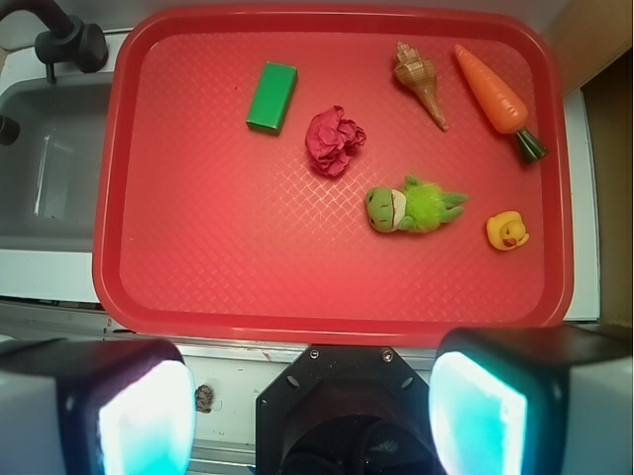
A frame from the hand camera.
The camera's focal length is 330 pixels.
Measured side to side, is the yellow rubber duck larger than 2.8 inches? Write 1 for yes and 0 for no.
Answer: 0
Distance, the yellow rubber duck at (x=507, y=231) to the red tray at (x=199, y=278)?
Answer: About 10.1 inches.
In the actual world, the green plush turtle at (x=411, y=208) is how far from the crumpled red ball at (x=334, y=142)?
Answer: About 3.1 inches.
